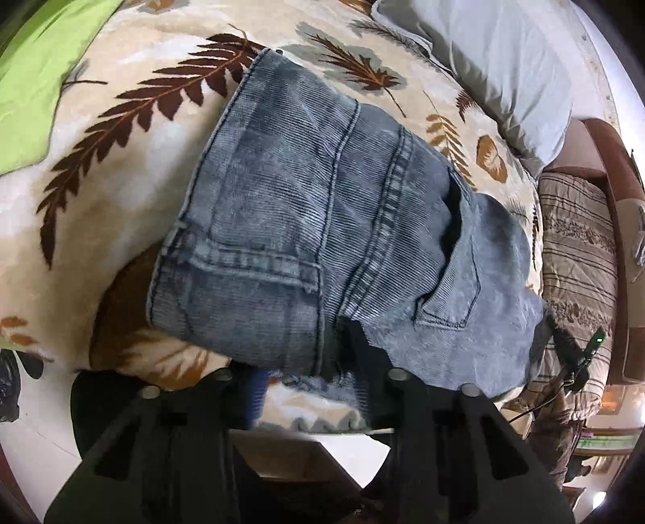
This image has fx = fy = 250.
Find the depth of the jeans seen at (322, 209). About 11.3 centimetres.
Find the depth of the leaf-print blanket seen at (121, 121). About 9.7 centimetres.
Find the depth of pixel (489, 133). About 35.5 centimetres.
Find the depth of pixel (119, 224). About 9.9 centimetres.
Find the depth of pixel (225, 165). About 9.8 centimetres.
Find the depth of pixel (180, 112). About 11.6 centimetres.
